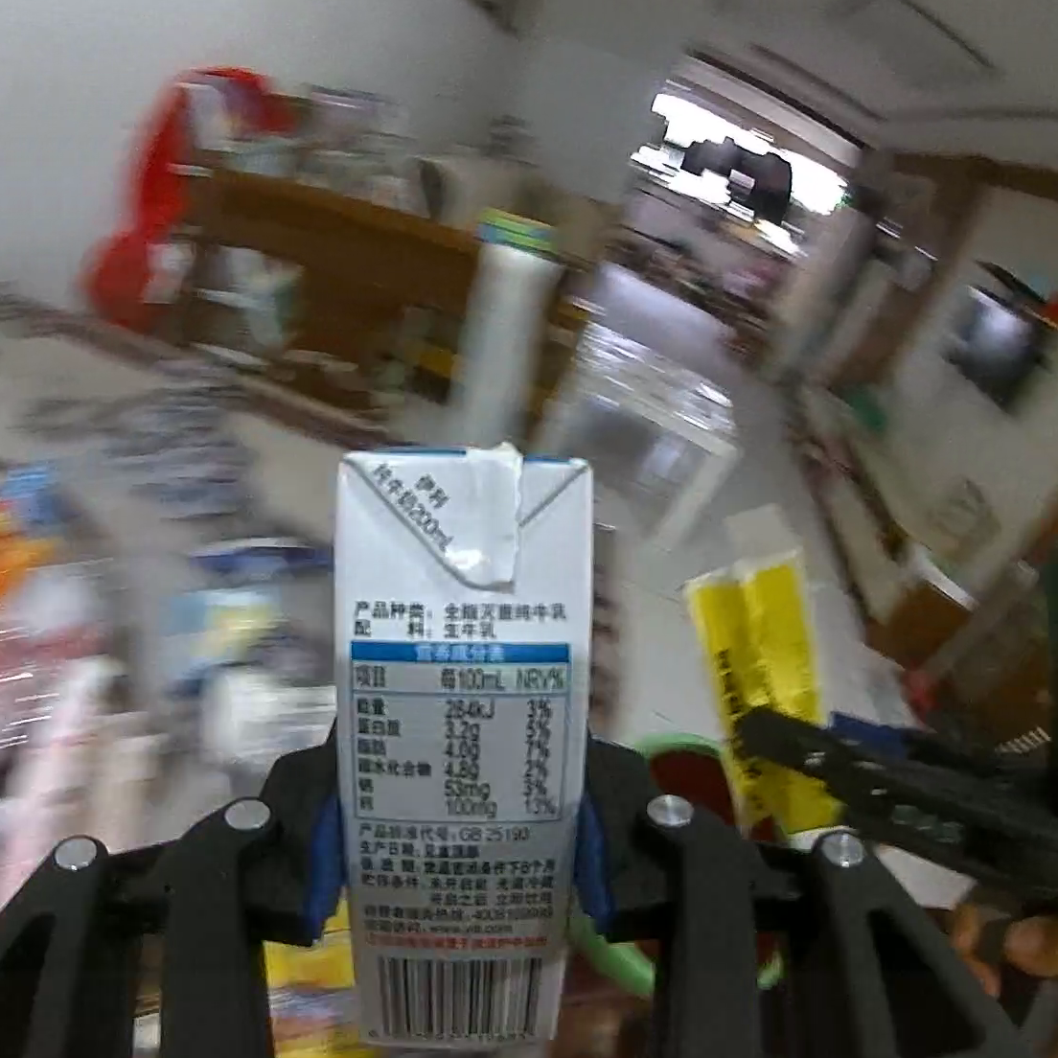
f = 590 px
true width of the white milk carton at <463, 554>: 38 mm
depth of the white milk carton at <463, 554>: 85 mm
